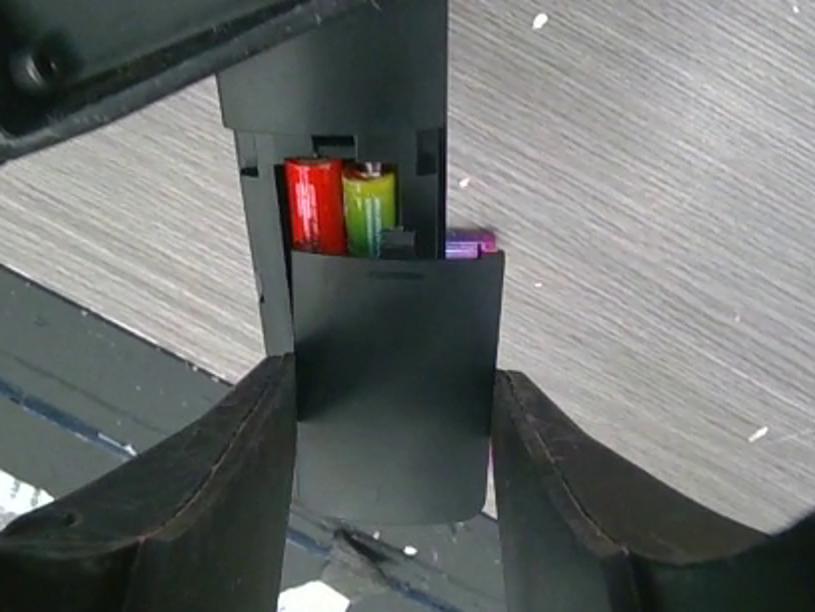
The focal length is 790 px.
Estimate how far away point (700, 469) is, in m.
0.326
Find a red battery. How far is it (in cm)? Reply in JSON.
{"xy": [314, 179], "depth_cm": 13.6}
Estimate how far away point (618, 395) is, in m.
0.317
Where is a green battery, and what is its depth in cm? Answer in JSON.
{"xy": [368, 183], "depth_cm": 13.6}
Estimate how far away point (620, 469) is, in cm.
9.4
